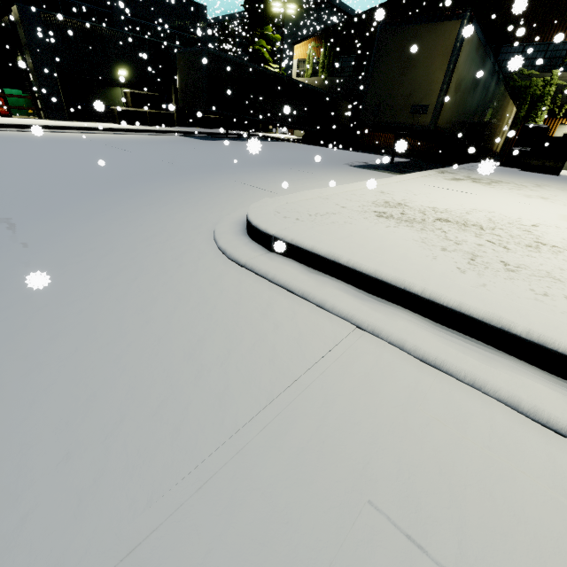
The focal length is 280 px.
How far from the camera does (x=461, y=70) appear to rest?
28.0 ft

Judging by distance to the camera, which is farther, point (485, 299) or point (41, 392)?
point (485, 299)

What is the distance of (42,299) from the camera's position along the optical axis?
2.12 m

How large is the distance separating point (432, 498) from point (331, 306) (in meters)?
1.29

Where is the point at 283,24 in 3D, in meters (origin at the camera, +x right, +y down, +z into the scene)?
(-0.04, -23.15, 25.33)

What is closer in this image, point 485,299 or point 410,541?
point 410,541

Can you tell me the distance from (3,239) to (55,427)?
272cm

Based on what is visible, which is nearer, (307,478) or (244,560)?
(244,560)

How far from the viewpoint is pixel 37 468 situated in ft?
3.75

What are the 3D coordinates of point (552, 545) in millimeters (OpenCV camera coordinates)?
(997, 970, 1051)

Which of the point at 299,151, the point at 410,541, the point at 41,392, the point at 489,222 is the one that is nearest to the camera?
the point at 410,541

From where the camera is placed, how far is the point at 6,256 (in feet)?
8.66

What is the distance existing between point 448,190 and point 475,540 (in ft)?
21.6

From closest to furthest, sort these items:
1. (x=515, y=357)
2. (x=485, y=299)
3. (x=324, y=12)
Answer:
(x=515, y=357)
(x=485, y=299)
(x=324, y=12)

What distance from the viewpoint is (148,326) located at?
195 cm

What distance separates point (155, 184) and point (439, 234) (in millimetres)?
5106

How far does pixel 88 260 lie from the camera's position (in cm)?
271

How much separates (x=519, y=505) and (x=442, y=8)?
2811cm

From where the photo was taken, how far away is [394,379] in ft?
5.55

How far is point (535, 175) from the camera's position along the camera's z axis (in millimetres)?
10742

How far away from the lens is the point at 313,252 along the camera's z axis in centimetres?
267

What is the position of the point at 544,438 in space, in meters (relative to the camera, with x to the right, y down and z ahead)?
(1.32, 0.79, 1.44)

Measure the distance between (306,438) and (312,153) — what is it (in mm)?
14864
